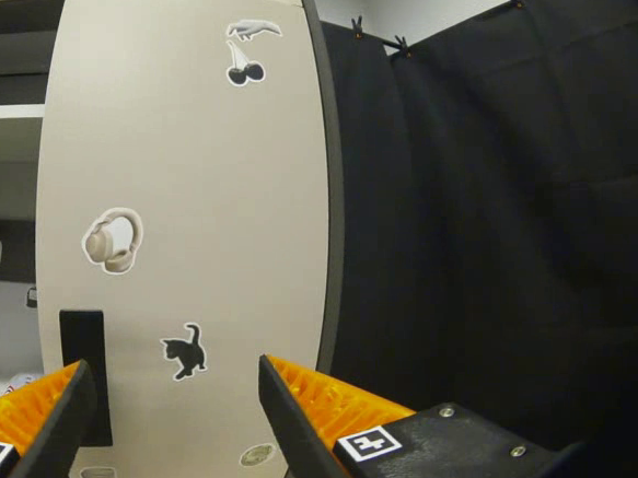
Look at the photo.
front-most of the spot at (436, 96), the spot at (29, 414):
spot at (29, 414)
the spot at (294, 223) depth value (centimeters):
31.8
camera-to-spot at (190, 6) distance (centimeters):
26.0
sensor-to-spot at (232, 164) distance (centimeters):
28.4
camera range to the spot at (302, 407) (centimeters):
11.4
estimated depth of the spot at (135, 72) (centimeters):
23.6
